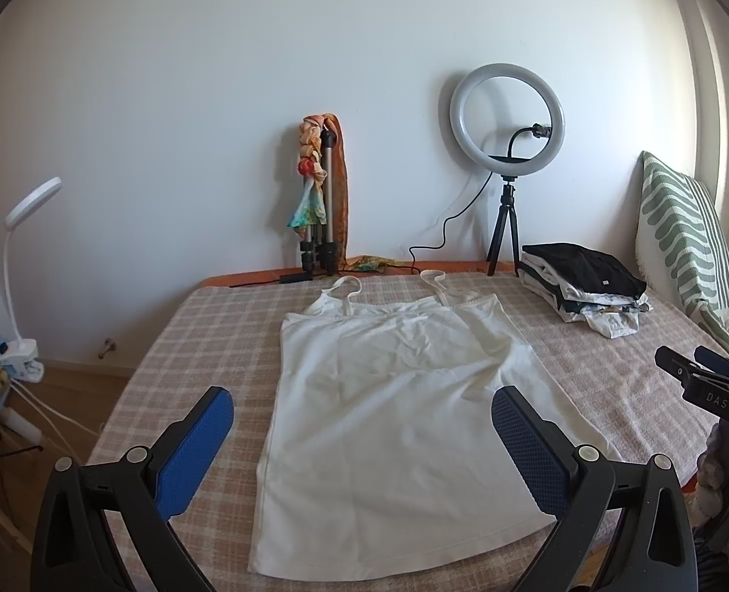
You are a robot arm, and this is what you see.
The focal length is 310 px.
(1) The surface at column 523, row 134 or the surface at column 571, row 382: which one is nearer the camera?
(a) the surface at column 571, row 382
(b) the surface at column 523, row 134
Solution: (a) the surface at column 571, row 382
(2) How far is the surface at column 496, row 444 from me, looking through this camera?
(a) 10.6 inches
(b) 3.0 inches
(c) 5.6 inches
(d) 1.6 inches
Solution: (a) 10.6 inches
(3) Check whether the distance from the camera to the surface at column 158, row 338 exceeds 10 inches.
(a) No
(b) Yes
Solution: (b) Yes
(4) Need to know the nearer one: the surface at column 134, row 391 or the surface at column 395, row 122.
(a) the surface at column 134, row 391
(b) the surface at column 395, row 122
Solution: (a) the surface at column 134, row 391
